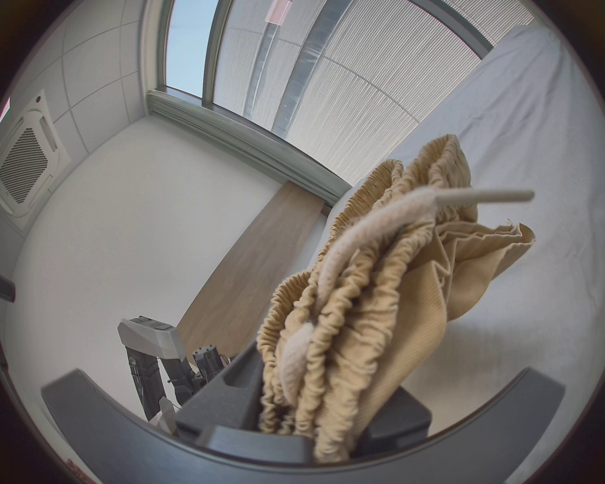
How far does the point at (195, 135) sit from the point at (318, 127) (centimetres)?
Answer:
Around 127.4 centimetres
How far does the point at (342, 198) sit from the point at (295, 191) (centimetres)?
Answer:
Around 40.6 centimetres
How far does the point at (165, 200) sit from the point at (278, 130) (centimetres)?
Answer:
Around 106.3 centimetres
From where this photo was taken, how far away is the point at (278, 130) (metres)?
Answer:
Around 1.209 metres
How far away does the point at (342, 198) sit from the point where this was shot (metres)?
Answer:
Around 1.282 metres
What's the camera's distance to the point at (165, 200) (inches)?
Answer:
Around 39.3 inches
